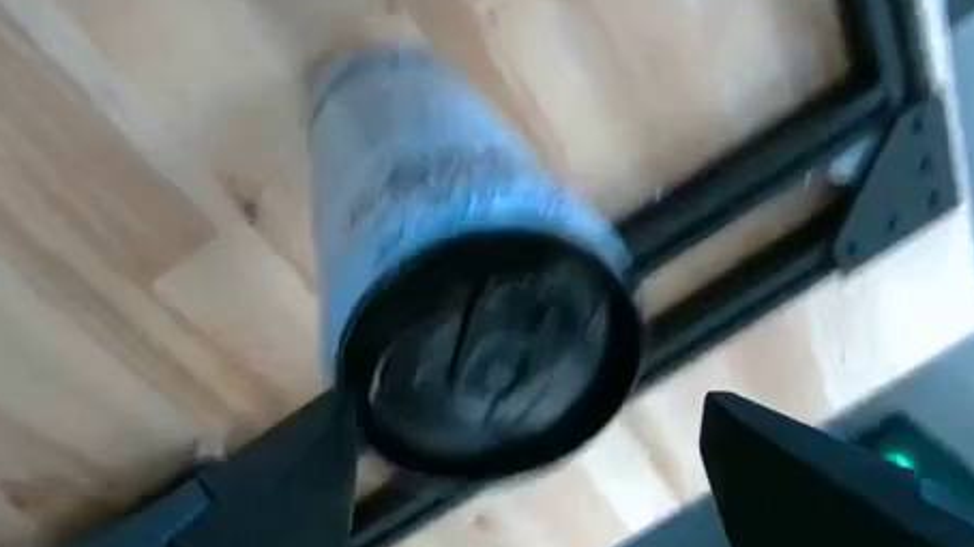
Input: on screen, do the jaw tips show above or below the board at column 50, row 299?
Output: below
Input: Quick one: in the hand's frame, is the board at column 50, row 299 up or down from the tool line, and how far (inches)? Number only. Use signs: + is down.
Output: 1.3
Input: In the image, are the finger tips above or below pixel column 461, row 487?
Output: above
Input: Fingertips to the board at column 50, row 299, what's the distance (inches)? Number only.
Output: 8.7
